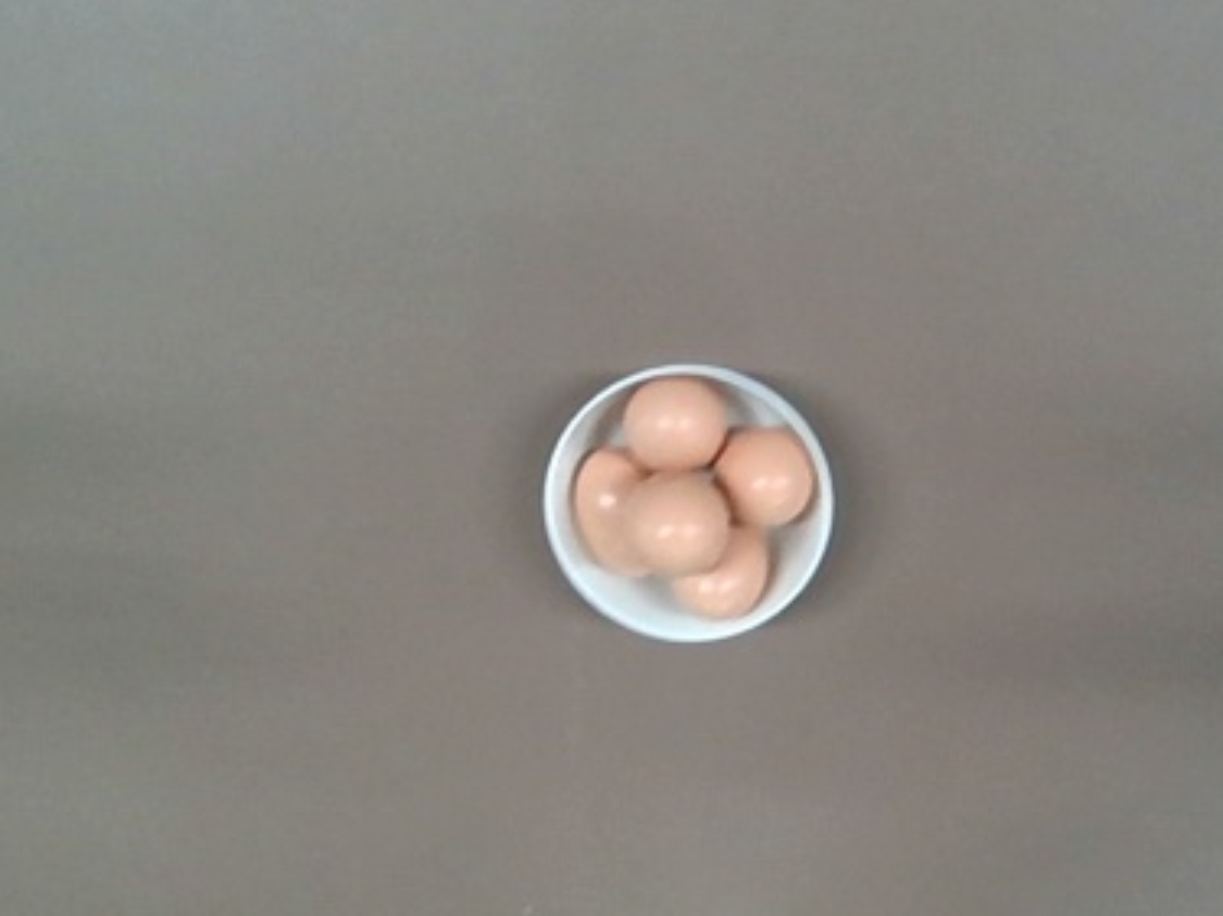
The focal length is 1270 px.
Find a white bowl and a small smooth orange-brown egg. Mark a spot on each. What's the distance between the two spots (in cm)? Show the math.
White bowl: pixel (644, 607), depth ≈ 55.3 cm
Small smooth orange-brown egg: pixel (768, 471), depth ≈ 51.7 cm
Offset across the image ≈ 7.8 cm
Depth offset = 55.3 − 51.7 = 3.6 cm
Straight-line distance = √(offset across the image² + depth offset²) = √(7.8² + 3.6²) = 8.6 cm
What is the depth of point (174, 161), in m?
0.528
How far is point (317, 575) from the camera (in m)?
0.594
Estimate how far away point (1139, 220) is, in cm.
52.2
